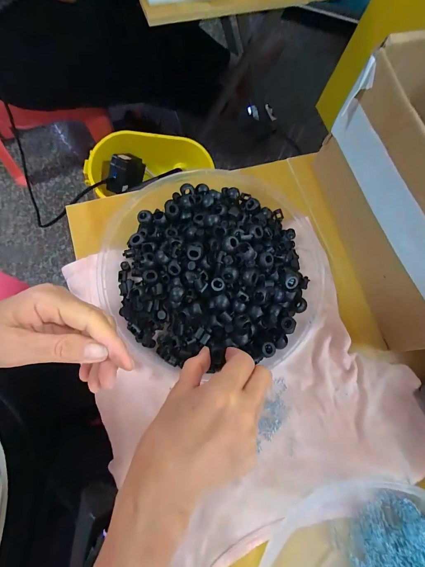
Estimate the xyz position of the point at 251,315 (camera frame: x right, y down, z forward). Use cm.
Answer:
(4.0, 3.2, 27.5)

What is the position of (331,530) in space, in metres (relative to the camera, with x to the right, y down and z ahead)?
(0.113, 0.234, 0.258)

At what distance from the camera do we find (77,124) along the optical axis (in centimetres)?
90.8

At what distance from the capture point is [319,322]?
309mm

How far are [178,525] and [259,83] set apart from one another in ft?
4.25

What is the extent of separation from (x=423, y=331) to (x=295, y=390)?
0.14 m

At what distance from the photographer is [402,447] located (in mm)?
280

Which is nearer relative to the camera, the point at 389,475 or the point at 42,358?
the point at 42,358

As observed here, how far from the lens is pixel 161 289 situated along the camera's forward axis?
11.43 inches

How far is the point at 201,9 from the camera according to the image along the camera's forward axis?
457 millimetres

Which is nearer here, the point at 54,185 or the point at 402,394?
the point at 402,394

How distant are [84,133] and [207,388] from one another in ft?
3.40

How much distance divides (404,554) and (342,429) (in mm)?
109

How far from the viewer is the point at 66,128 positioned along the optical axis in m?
0.92

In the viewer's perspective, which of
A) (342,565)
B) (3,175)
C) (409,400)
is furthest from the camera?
(3,175)

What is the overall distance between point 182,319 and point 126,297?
0.07m

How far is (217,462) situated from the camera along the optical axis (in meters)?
0.18

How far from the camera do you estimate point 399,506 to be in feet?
0.85

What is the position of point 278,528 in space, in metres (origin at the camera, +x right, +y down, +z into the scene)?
(0.062, 0.230, 0.256)

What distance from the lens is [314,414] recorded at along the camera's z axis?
0.29m

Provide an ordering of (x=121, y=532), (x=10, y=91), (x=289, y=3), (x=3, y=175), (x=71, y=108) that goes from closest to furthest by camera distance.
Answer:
(x=121, y=532) → (x=289, y=3) → (x=10, y=91) → (x=71, y=108) → (x=3, y=175)

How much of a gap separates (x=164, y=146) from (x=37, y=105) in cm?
29.4

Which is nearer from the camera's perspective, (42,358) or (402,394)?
(42,358)
